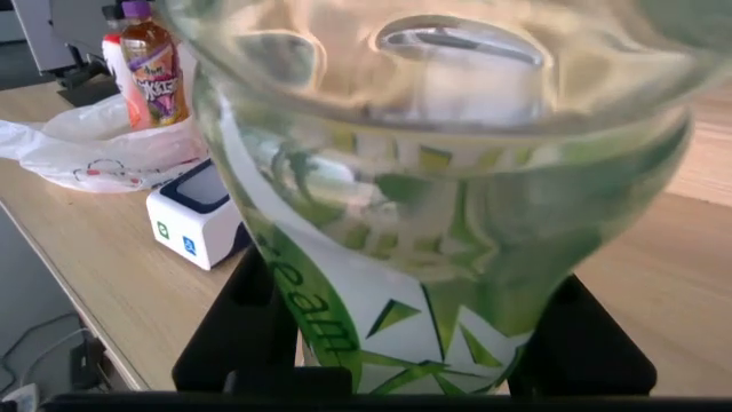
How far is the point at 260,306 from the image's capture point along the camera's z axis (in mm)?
82

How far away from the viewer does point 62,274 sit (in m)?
0.358

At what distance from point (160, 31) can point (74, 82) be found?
69.0cm

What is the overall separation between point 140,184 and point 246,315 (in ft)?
1.619

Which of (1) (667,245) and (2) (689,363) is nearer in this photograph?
(2) (689,363)

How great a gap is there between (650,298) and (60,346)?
1967mm

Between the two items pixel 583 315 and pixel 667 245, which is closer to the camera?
pixel 583 315

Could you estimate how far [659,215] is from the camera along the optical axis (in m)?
0.409

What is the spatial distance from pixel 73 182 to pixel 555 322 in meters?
0.575

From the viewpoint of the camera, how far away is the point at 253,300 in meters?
0.084

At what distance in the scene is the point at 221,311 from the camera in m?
0.079

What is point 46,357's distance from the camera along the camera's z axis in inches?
57.98

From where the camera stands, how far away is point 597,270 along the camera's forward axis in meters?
0.345

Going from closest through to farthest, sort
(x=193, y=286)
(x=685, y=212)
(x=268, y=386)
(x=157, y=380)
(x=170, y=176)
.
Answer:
1. (x=268, y=386)
2. (x=157, y=380)
3. (x=193, y=286)
4. (x=685, y=212)
5. (x=170, y=176)

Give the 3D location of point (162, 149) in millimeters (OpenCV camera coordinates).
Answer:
(-271, -79, 502)

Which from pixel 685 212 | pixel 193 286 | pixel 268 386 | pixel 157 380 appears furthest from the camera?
pixel 685 212

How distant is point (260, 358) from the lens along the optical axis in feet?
0.228

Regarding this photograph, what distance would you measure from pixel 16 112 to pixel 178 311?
83.8cm

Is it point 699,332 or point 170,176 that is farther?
point 170,176

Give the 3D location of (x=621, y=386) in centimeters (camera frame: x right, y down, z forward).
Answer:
(4.5, 3.1, 6.4)

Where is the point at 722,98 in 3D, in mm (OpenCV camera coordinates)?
(352, -107, 363)

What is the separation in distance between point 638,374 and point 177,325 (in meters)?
0.316

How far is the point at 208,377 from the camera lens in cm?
6.6
